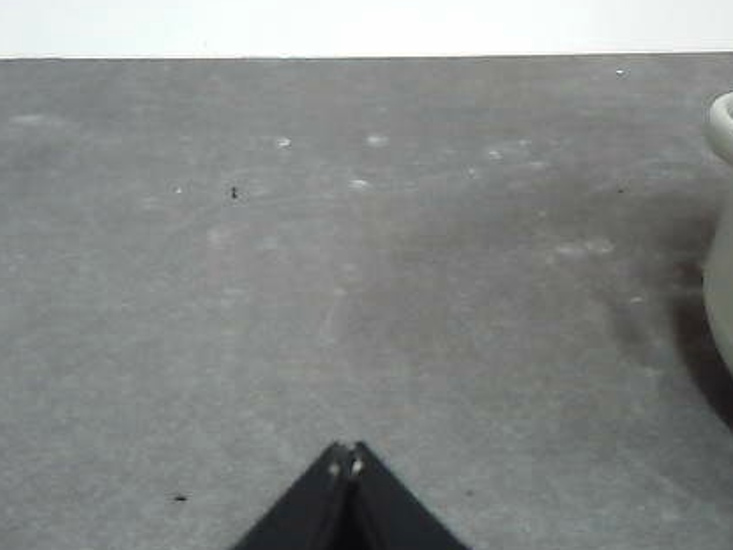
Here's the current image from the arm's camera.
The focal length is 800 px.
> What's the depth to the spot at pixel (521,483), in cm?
28.8 cm.
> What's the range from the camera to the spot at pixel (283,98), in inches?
25.3 in.
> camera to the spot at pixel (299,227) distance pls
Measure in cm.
45.3 cm.
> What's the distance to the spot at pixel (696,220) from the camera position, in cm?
46.8 cm.
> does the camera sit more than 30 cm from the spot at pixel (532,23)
Yes.
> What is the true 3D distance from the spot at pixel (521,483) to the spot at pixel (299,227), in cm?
21.6 cm.
